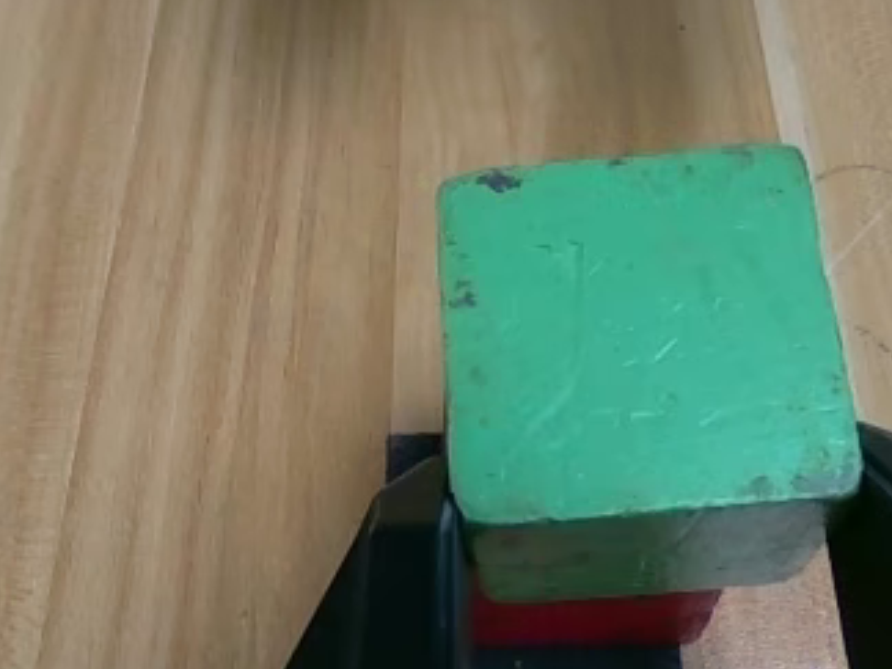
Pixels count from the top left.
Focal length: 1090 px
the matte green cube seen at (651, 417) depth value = 11.4 centimeters
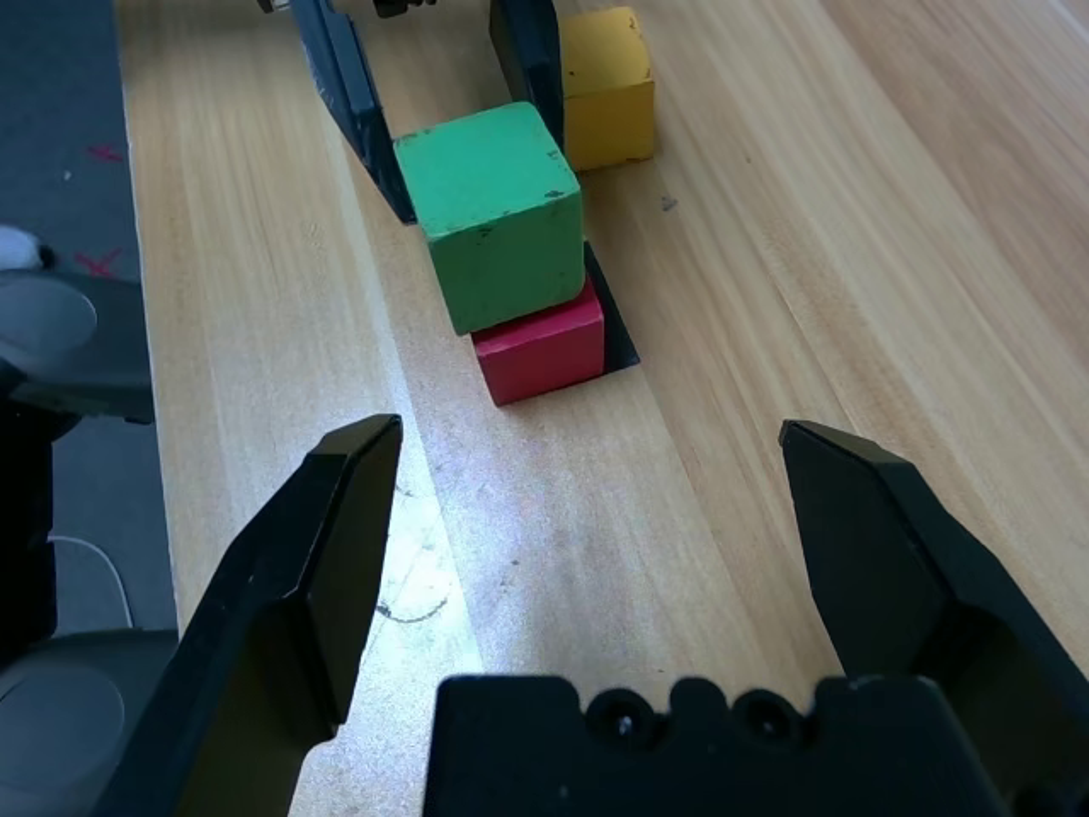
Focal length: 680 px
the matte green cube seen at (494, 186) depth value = 16.9 centimeters
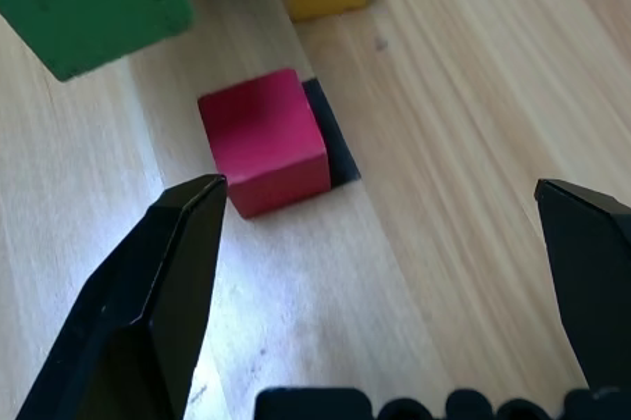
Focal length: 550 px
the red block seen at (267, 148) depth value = 20.3 centimeters
